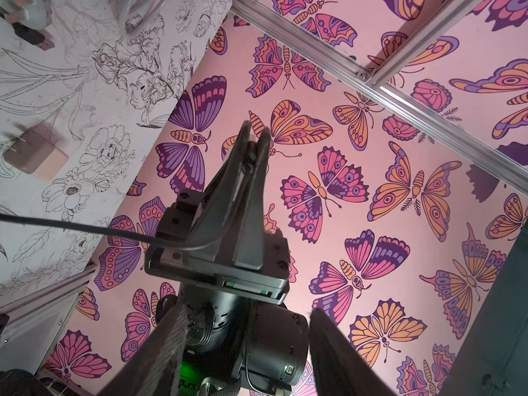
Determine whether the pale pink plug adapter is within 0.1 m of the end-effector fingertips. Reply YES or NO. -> NO.
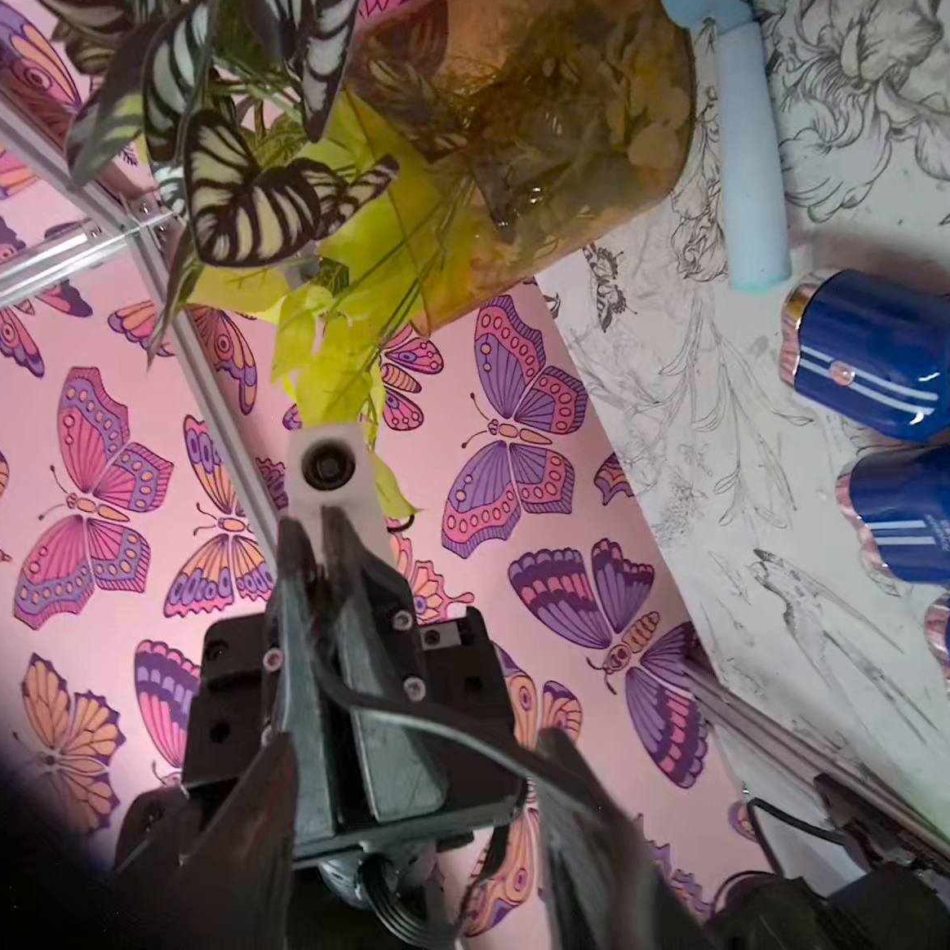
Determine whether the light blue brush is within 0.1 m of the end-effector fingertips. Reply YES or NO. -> NO.
